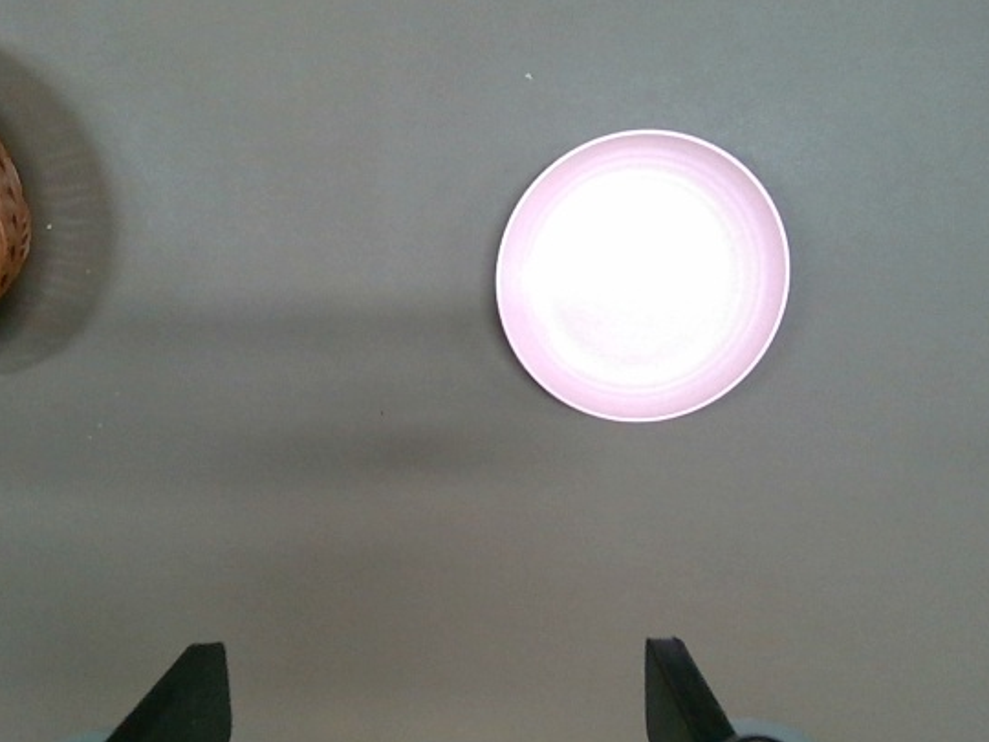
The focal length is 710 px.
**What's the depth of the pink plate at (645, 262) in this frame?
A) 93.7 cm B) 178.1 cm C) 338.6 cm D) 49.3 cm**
D

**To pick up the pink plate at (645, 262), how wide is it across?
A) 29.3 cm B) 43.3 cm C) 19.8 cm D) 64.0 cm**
C

